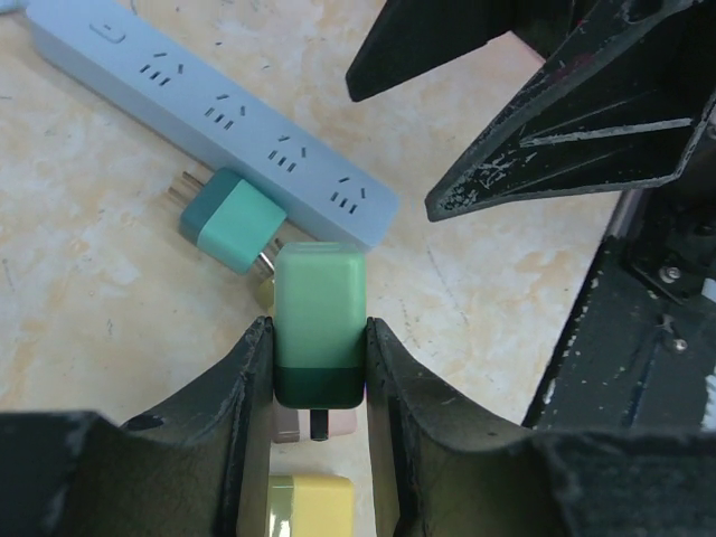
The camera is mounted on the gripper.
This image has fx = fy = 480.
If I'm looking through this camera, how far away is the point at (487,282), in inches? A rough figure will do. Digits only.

13

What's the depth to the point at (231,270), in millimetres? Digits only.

265

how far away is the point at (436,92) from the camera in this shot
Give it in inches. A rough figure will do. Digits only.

15

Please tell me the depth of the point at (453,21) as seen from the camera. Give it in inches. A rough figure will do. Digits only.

8

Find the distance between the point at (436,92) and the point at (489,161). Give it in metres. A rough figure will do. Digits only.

0.24

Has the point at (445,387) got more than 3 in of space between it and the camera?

yes

